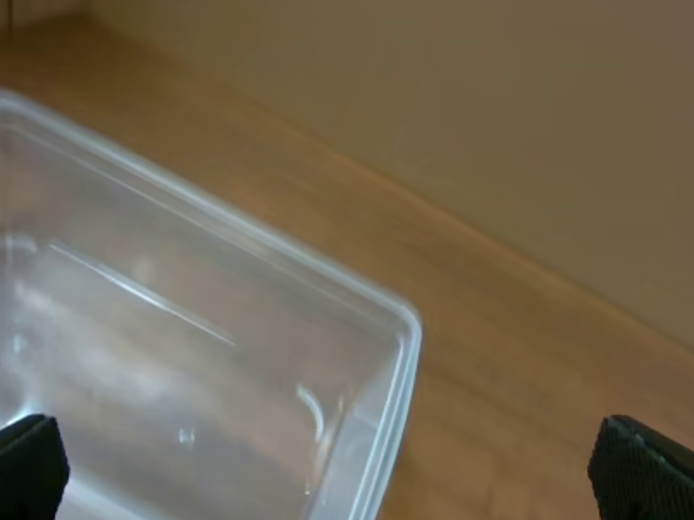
In this picture, how far from the camera is the spot at pixel x=452, y=119? Answer in a sentence.
In this image, the depth of the spot at pixel x=452, y=119 is roughly 59.4 cm.
Give the depth of the spot at pixel x=285, y=298 relative to the camera. Answer in a sentence.
In this image, the depth of the spot at pixel x=285, y=298 is roughly 44.9 cm.
i need the depth for the spot at pixel x=427, y=54
Answer in a sentence.
The range from the camera to the spot at pixel x=427, y=54 is 56.8 cm.
The spot at pixel x=500, y=64 — depth? Answer in a sentence.
The range from the camera to the spot at pixel x=500, y=64 is 54.9 cm.
The spot at pixel x=653, y=322 is further than the spot at pixel x=689, y=190 by how much? Answer in a sentence.
From the camera, the spot at pixel x=653, y=322 is more distant than the spot at pixel x=689, y=190 by 8.5 cm.
Tell me the distance between the spot at pixel x=689, y=190 and the spot at pixel x=653, y=322. Answer in a sentence.
The distance of the spot at pixel x=689, y=190 from the spot at pixel x=653, y=322 is about 16.3 cm.
